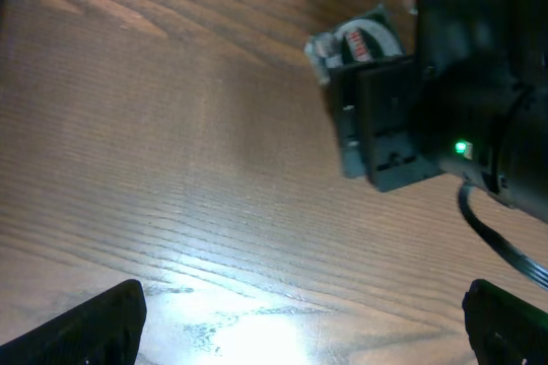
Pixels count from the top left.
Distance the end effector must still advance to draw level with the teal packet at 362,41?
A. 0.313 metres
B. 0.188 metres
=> B
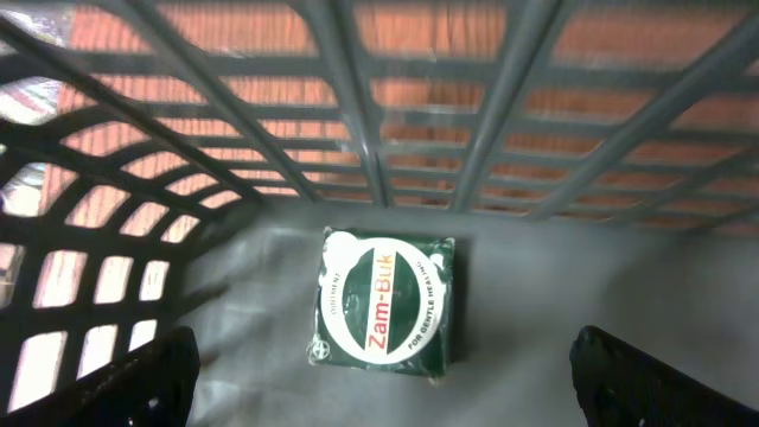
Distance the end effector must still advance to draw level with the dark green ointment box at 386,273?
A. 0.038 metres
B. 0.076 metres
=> B
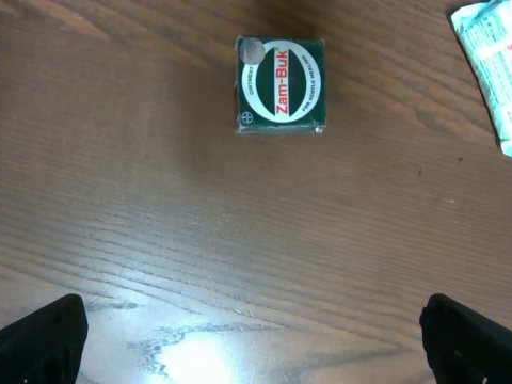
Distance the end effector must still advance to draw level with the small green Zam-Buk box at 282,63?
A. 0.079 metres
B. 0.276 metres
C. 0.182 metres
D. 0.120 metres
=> C
